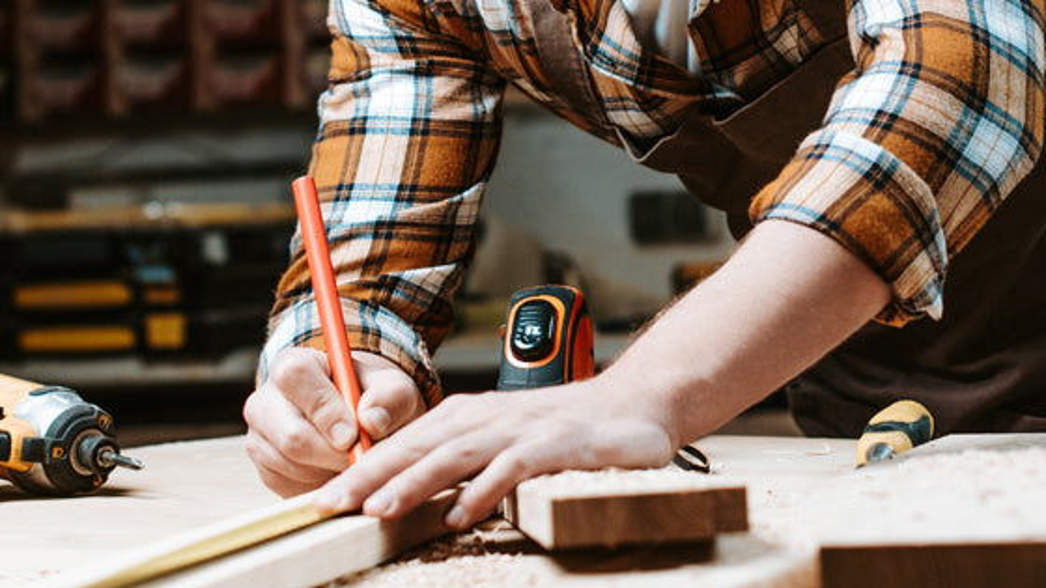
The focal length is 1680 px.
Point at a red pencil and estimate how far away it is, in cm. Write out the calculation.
Position in the image: (329, 299)
Edge pixels: (299, 180), (359, 456)
Span in pixels = sqrt((359 - 299)^2 + (456 - 180)^2) = 282 px
Real span: about 17.8 cm
Depth = focal length * real span / span in pixels = 1680 * 17.8 / 282 = 106.0 cm
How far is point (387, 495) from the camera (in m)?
0.830
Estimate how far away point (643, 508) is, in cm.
72.9
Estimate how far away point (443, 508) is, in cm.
86.4
